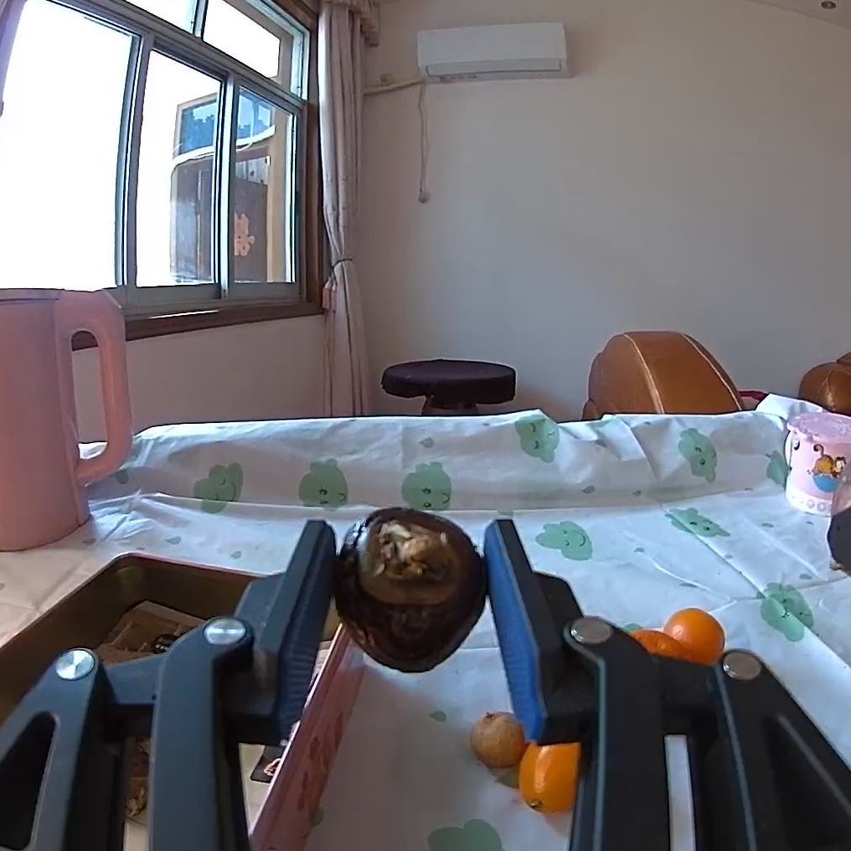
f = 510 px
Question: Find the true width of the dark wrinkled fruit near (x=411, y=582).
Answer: 1.4 inches

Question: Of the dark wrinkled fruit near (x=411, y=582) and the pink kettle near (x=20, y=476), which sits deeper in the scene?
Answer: the pink kettle

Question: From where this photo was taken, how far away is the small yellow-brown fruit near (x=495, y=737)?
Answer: 6.9 inches

